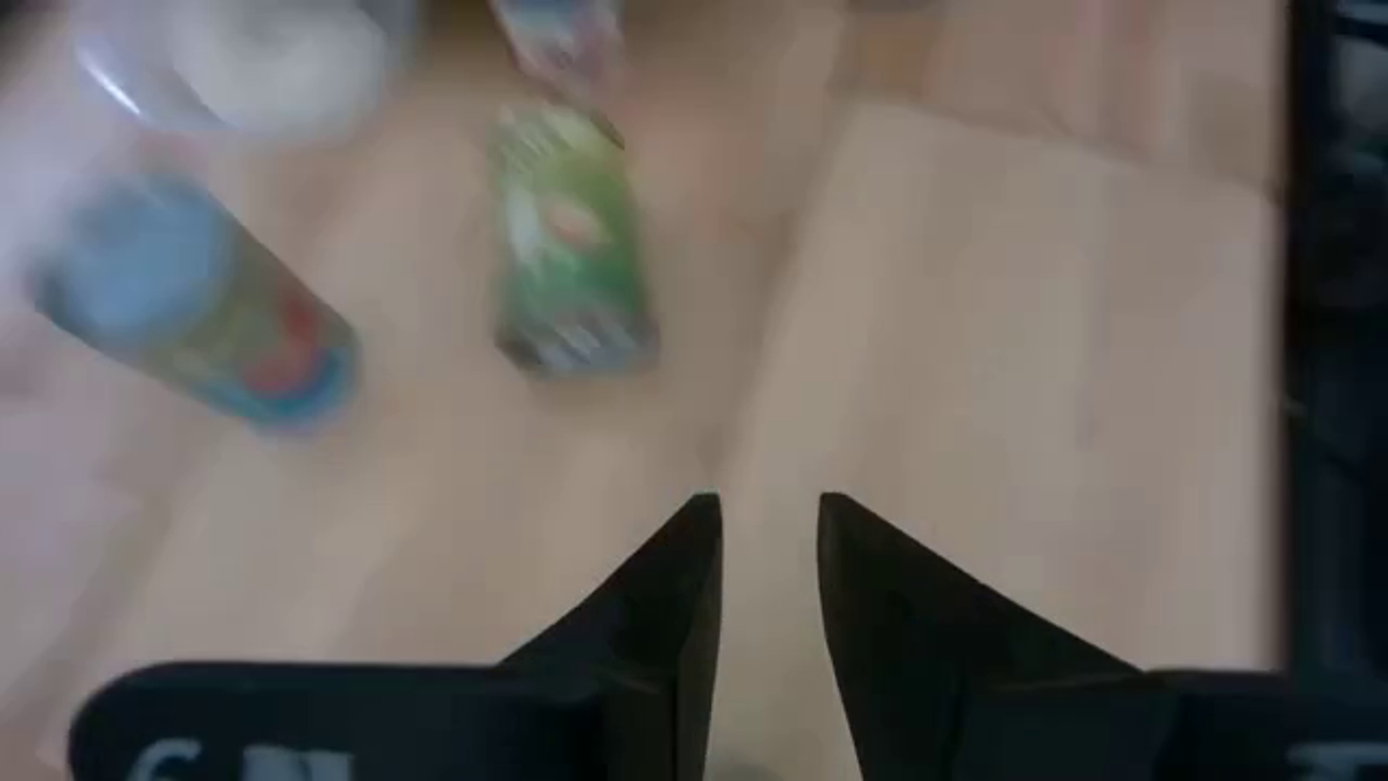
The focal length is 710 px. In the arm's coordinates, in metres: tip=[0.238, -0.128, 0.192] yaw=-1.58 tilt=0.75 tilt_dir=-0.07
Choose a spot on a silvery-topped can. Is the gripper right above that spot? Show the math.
Silvery-topped can: at (165, 289)
Where the gripper would land: (700, 632)
Offset right in the picture ≈ -0.190 m
Offset up in the picture ≈ 0.104 m
Picture right, in the arm's axes = (cos(yaw), sin(yaw)) = (cos(-1.58), sin(-1.58)) = (-0.009, -1.000)
Picture up, in the arm's axes = (-sin(yaw), cos(yaw)) = (1.000, -0.009)
Move = offset right * picture right + offset up * picture up = -0.190 * (-0.009, -1.000) + 0.104 * (1.000, -0.009) = (0.106, 0.189) m
New position = tip + move = (0.238, -0.128) + (0.106, 0.189) = (0.344, 0.061) m
Distance to move = sqrt(0.106^2 + 0.189^2) = 0.217 m
Lined up (within 0.02 m)? 0.217 >= 0.02, so no
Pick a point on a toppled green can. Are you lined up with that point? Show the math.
Toppled green can: at (575, 328)
Where the gripper would land: (700, 632)
Offset right in the picture ≈ -0.054 m
Offset up in the picture ≈ 0.115 m
Picture right, in the arm's axes = (cos(yaw), sin(yaw)) = (cos(-1.58), sin(-1.58)) = (-0.009, -1.000)
Picture up, in the arm's axes = (-sin(yaw), cos(yaw)) = (1.000, -0.009)
Move = offset right * picture right + offset up * picture up = -0.054 * (-0.009, -1.000) + 0.115 * (1.000, -0.009) = (0.115, 0.053) m
New position = tip + move = (0.238, -0.128) + (0.115, 0.053) = (0.353, -0.075) m
Distance to move = sqrt(0.115^2 + 0.053^2) = 0.127 m
Lined up (within 0.02 m)? 0.127 >= 0.02, so no
